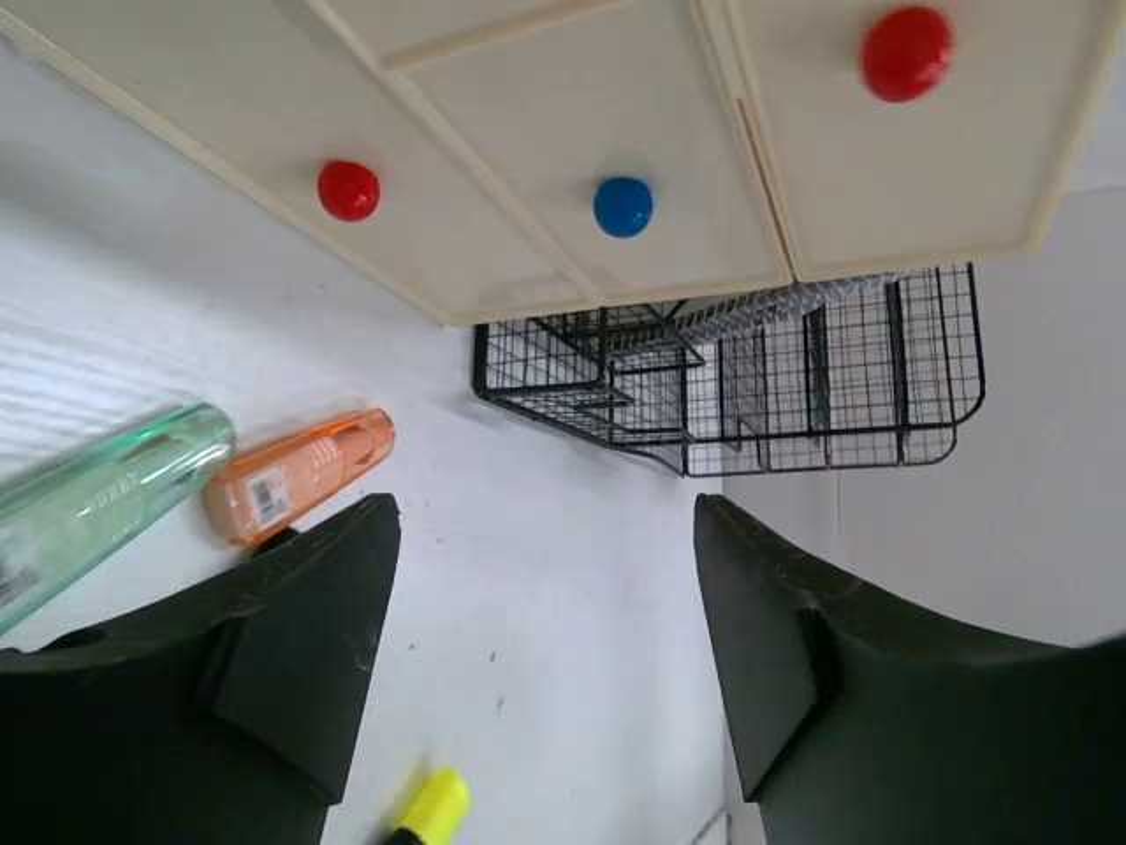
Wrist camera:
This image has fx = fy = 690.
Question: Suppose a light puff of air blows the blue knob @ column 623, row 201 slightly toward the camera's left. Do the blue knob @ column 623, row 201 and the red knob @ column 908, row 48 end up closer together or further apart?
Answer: further apart

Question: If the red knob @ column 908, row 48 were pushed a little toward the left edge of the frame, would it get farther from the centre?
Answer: no

